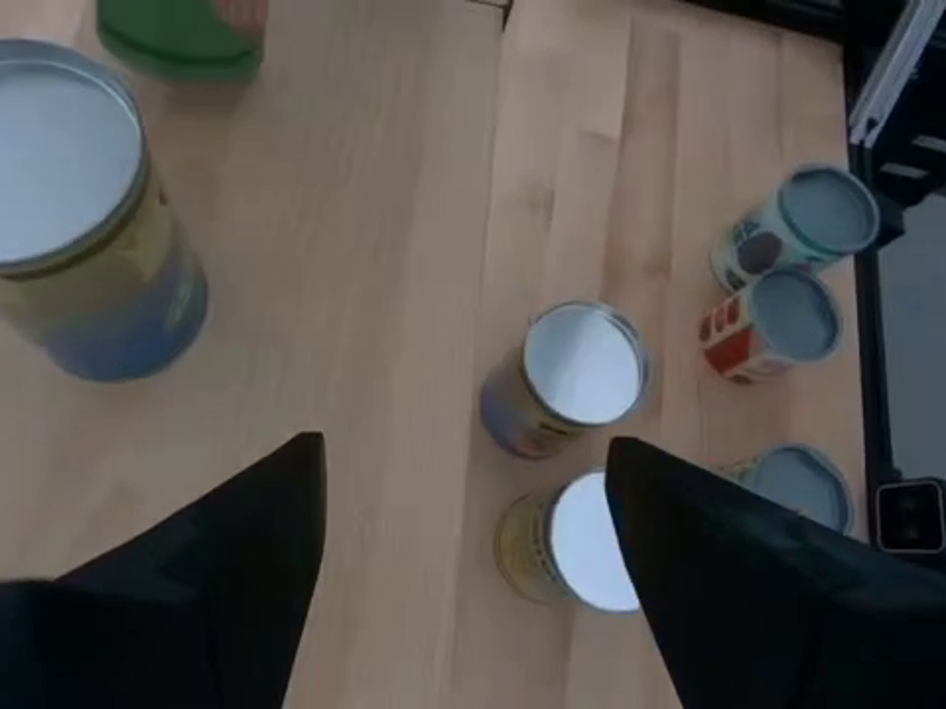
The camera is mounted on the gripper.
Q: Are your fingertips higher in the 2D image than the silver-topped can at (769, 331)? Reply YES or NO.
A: NO.
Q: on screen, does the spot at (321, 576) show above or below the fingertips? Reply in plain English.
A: In the 2D image, the spot at (321, 576) is below the fingertips.
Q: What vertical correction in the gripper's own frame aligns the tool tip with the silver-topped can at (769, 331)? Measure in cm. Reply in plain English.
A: The TCP, moving up or down in the gripper frame to center on the silver-topped can at (769, 331), needs to go 6 centimetres down.
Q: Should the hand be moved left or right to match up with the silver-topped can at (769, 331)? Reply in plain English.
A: To center on the silver-topped can at (769, 331), the arm must translate right.
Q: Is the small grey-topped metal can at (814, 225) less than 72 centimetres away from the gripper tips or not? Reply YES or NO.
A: YES.
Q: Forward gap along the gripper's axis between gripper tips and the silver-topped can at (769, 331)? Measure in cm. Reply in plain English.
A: For the fingertips to be even with the silver-topped can at (769, 331), the arm must advance 28 centimetres.
